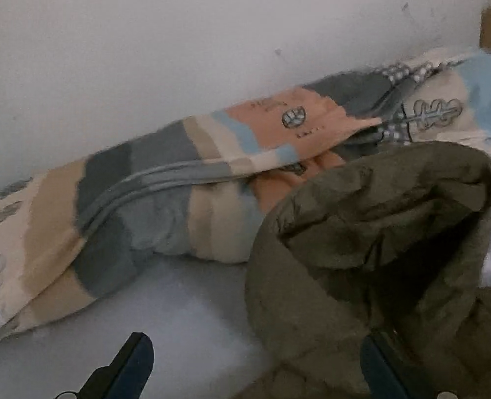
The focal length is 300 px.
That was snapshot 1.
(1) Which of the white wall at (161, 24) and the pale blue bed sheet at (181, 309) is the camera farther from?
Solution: the white wall
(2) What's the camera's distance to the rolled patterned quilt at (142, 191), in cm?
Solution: 39.1 cm
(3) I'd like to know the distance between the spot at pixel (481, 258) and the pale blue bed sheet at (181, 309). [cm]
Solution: 37.8 cm
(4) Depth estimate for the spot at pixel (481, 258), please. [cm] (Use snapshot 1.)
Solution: 26.1 cm
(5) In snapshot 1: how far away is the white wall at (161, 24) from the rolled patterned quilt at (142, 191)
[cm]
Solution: 50.7 cm
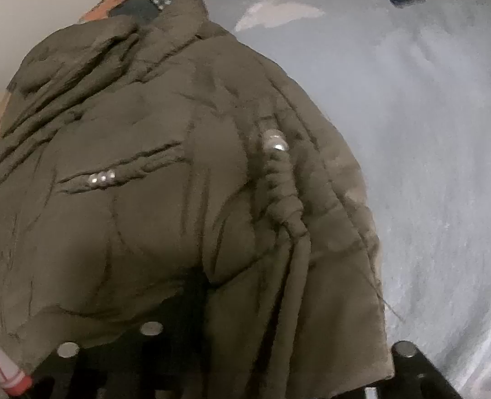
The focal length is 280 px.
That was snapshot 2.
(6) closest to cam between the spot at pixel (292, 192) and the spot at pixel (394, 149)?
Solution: the spot at pixel (292, 192)
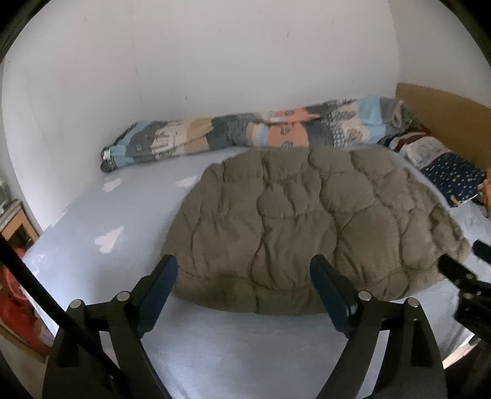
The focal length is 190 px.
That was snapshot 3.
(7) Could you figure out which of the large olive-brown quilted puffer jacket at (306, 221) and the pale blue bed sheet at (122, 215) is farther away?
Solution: the pale blue bed sheet
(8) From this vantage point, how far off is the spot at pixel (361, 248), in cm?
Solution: 18.6 cm
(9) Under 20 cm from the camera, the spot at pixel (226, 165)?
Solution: no
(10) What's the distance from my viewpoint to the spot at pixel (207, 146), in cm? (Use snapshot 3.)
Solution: 80.6 cm
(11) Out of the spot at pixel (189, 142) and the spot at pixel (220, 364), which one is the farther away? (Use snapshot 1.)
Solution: the spot at pixel (189, 142)
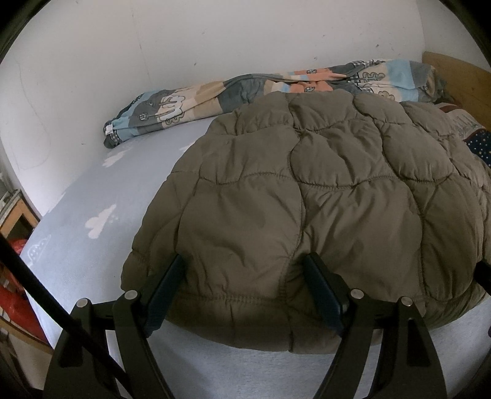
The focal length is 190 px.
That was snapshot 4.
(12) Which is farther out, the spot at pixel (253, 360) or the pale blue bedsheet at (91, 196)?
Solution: the pale blue bedsheet at (91, 196)
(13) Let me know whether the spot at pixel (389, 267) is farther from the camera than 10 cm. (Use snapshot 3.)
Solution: yes
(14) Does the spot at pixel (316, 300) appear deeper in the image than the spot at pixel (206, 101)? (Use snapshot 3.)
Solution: no
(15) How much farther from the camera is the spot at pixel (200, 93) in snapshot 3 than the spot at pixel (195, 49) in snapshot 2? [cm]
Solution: 84.2 cm
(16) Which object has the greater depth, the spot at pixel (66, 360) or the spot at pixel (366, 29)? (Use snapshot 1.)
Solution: the spot at pixel (366, 29)
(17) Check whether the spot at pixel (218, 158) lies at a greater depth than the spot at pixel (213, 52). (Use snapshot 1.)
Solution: no
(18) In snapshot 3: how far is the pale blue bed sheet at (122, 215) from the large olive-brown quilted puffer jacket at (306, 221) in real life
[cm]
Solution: 47.2 cm
